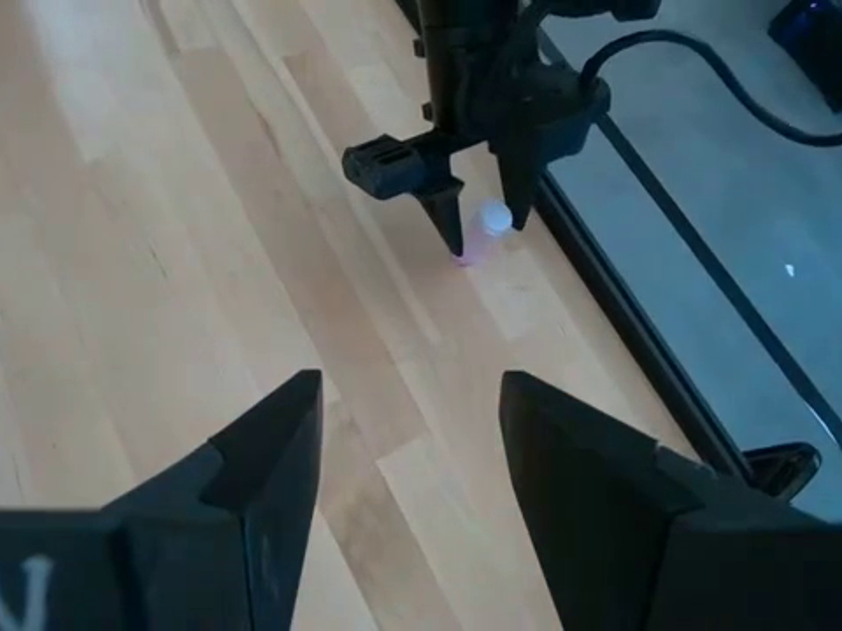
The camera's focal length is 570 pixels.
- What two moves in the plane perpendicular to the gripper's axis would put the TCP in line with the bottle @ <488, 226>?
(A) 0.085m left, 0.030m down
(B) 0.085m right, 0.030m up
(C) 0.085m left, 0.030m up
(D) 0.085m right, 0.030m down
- (D)
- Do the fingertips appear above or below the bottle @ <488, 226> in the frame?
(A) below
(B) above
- (A)
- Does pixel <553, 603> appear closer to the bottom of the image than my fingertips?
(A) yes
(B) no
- (A)
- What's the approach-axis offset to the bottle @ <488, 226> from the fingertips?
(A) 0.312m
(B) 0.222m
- (A)
